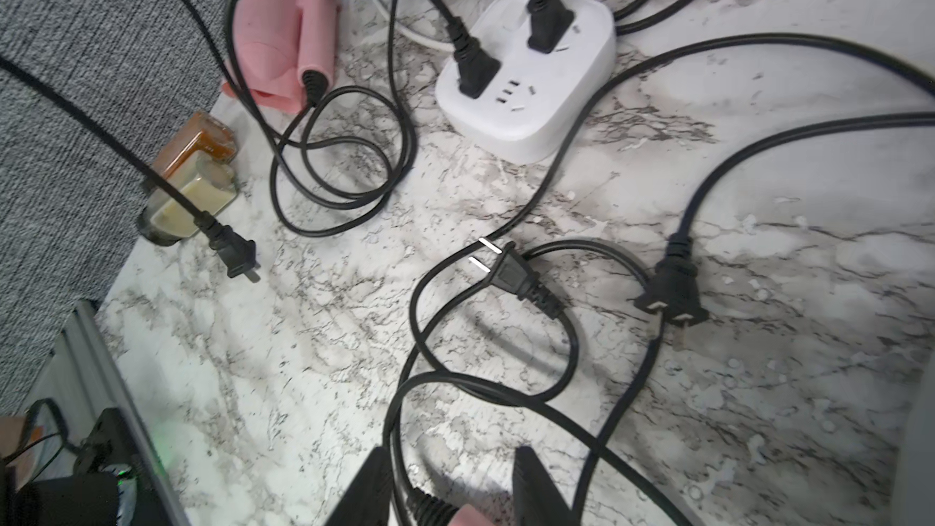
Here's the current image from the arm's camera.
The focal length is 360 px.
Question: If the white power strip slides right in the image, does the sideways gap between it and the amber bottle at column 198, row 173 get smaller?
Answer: No

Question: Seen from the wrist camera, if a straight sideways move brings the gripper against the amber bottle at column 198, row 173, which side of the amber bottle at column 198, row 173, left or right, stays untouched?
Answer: Left

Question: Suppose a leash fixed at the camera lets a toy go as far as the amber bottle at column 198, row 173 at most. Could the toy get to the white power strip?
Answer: Yes

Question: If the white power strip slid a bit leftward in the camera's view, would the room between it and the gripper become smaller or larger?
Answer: Smaller

